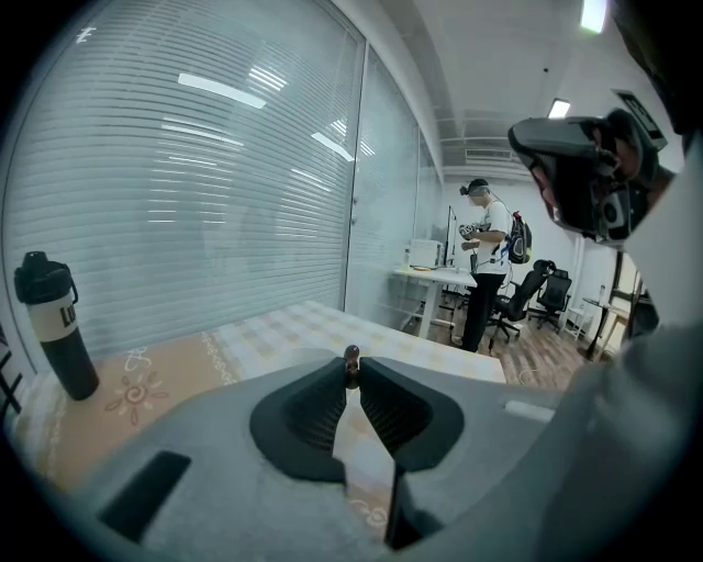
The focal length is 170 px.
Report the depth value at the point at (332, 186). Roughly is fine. 0.62 metres
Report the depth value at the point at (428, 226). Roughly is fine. 2.29 metres
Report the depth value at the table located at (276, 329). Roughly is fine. 0.39 metres
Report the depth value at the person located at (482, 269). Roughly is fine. 1.20 metres
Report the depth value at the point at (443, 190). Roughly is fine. 3.27 metres
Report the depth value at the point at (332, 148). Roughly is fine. 0.57 metres
